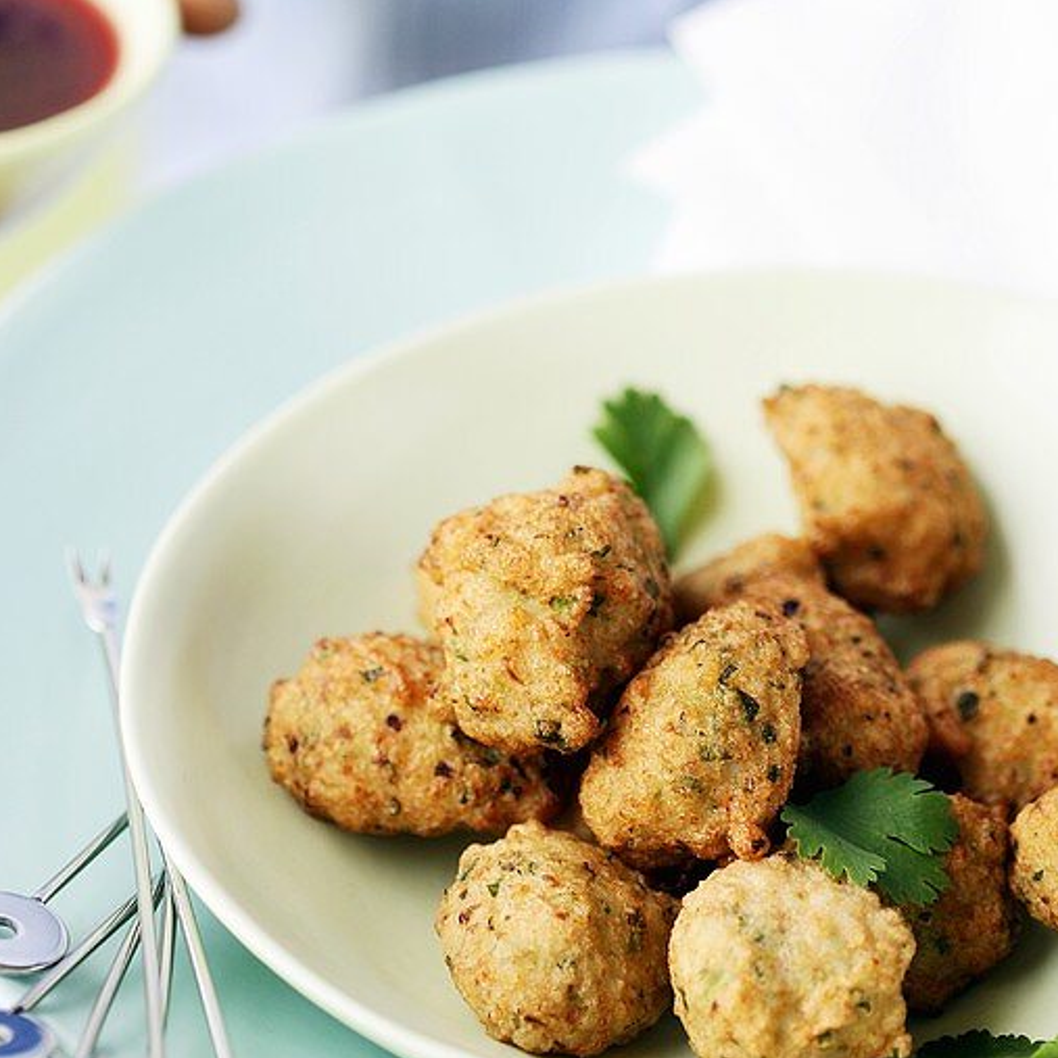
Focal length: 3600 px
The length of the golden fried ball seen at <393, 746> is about four centimetres.
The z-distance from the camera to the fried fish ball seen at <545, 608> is forty-eight centimetres.
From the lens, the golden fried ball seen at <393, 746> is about forty-eight centimetres away.
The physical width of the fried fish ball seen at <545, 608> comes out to three centimetres.
